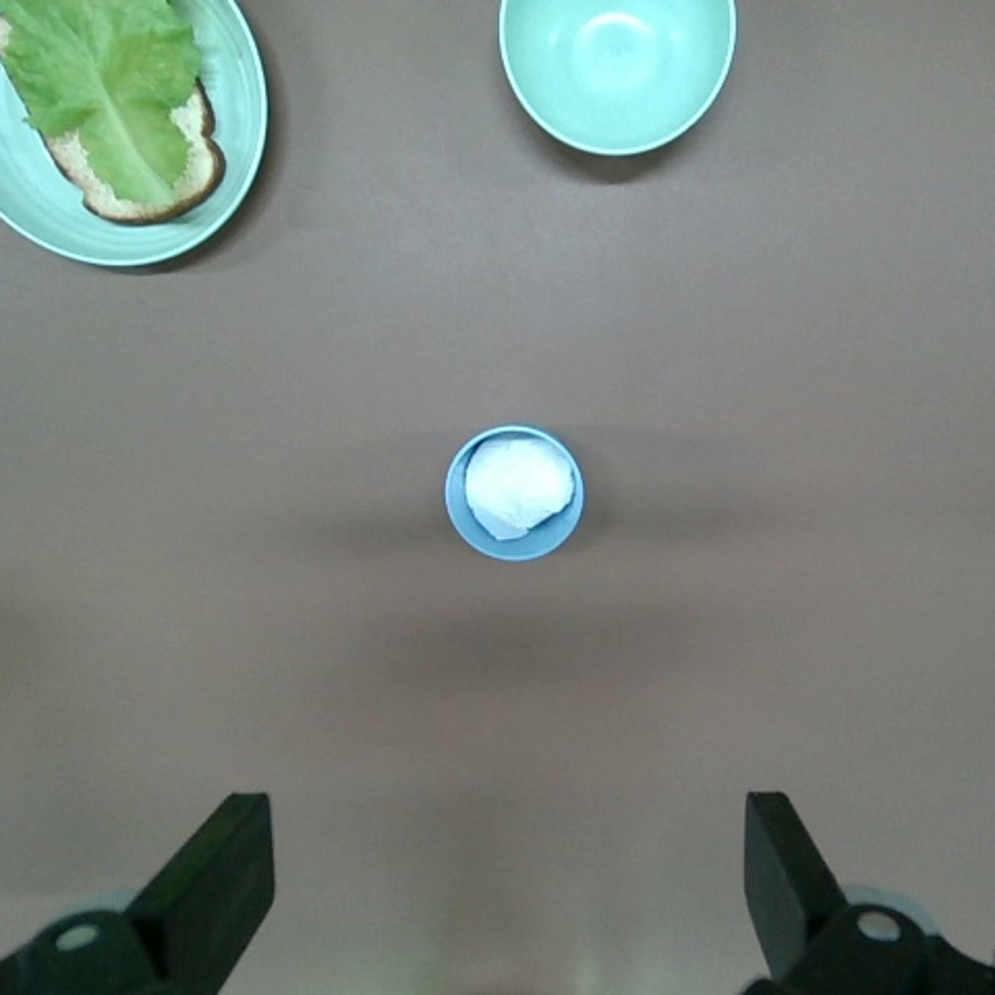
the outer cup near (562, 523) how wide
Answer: Somewhere near 8.5 centimeters.
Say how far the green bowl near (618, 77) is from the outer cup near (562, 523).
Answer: Straight line: 28.2 centimeters.
